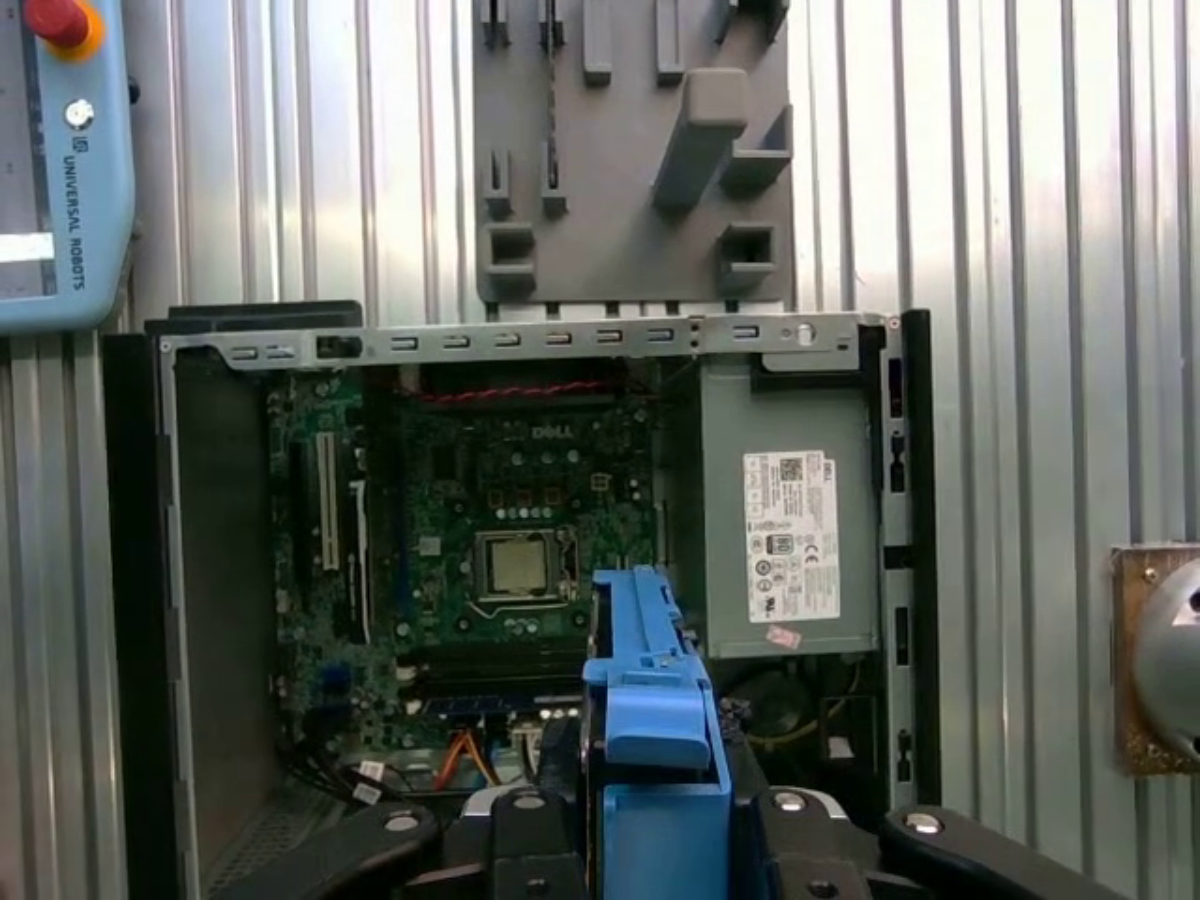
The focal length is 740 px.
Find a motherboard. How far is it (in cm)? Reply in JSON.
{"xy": [447, 524], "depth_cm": 47.2}
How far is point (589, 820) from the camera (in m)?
0.128
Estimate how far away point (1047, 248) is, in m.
0.503
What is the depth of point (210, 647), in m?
0.351
